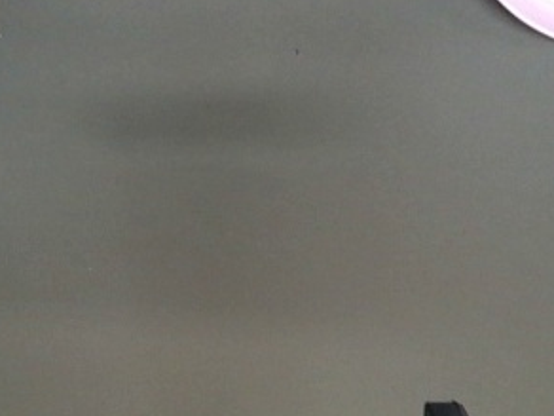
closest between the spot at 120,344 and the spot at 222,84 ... The spot at 222,84
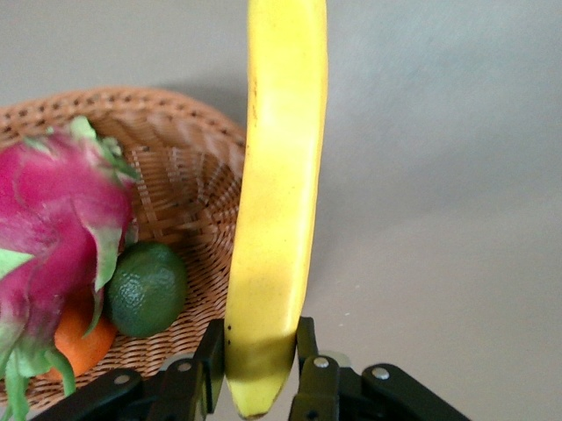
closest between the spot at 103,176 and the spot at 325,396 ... The spot at 325,396
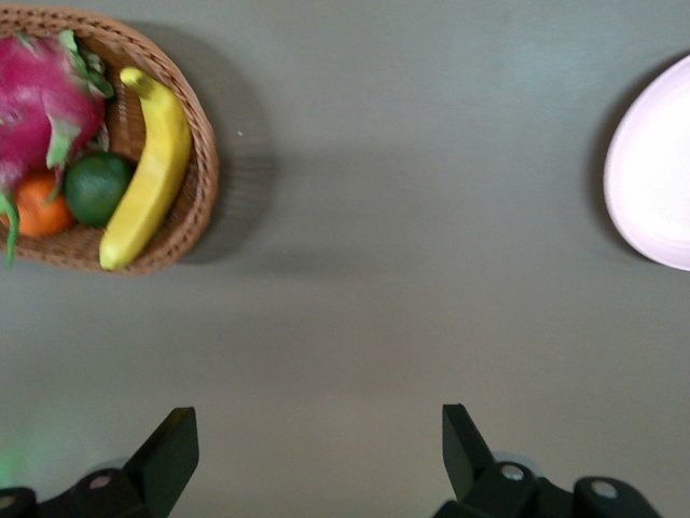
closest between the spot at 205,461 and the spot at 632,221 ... The spot at 632,221
